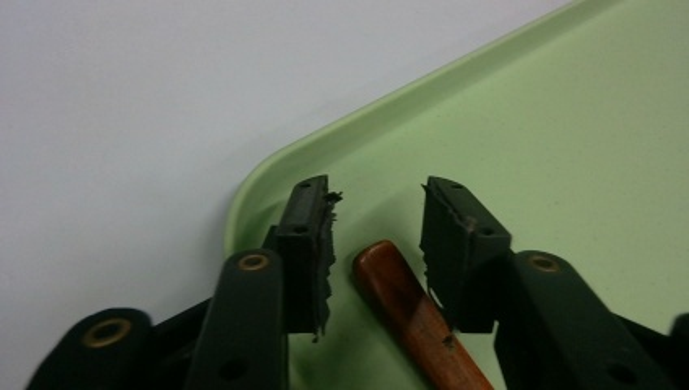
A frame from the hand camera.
- What distance separates the reddish-brown wooden spoon at 415,317 from the camera? I need it in cm.
= 10.1
- In this image, which is closer: the spot at 160,226 or the spot at 472,72?
= spot at 160,226
- Depth reading at the spot at 28,332? I need it in cm.
= 9.4
- Compare the depth of the spot at 10,215 and the spot at 90,80; which is closer to the camera?
= spot at 10,215
- How far off is the spot at 67,184 from whoever took this picture? I need it in cm.
= 11.5
- What's the range from the camera to the spot at 605,265? I need it in cm.
= 12.1
- What's the length of the vector from the spot at 28,332 to the reddish-brown wooden spoon at 415,317? I need it in cm.
= 10.5
